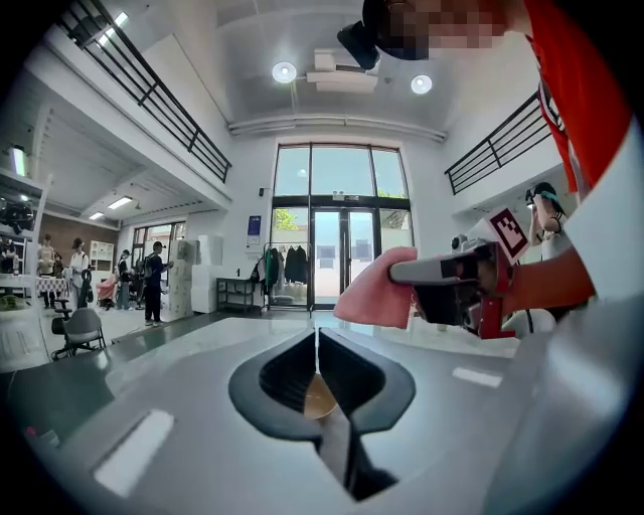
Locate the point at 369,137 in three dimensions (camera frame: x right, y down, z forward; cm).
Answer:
(146.7, -331.8, 354.0)

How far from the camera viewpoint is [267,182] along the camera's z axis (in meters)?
3.458

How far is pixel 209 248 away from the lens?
2.934 metres

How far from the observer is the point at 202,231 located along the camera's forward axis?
10.989 ft

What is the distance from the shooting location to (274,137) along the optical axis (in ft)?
11.820

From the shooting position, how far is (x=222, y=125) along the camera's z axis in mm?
2903

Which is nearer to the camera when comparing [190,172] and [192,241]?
[190,172]

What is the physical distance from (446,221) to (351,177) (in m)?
2.843

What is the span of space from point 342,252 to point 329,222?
2.640ft

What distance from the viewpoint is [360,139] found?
3.630m

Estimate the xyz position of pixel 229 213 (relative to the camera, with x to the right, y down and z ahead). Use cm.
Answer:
(-216.0, -100.8, 337.7)

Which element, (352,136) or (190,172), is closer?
(190,172)

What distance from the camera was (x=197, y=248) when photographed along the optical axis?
2.936 metres

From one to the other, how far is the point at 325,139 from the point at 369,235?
3002 millimetres

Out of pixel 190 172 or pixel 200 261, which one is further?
pixel 200 261

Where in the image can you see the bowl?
(317,398)

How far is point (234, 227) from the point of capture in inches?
131.32

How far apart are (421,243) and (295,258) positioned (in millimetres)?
3021

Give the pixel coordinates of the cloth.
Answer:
(374, 293)
